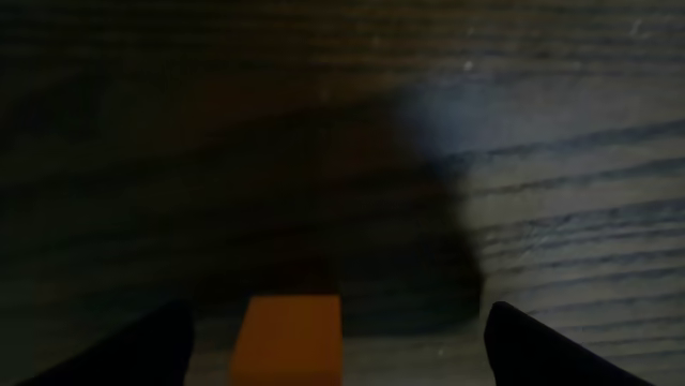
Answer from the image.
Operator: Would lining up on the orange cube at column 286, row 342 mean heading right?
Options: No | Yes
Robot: No
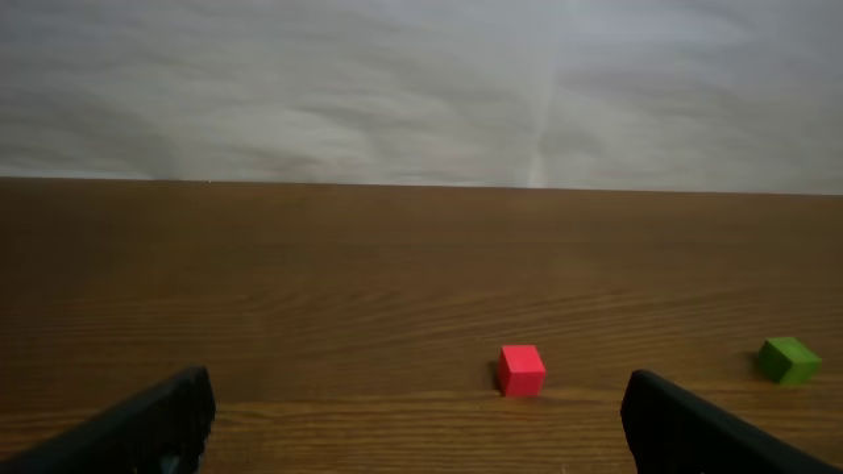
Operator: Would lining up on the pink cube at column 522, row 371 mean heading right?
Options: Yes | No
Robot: Yes
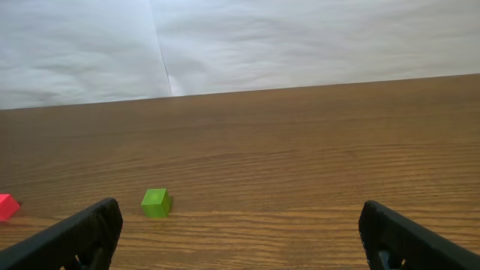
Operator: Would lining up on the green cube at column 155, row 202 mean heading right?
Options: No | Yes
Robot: No
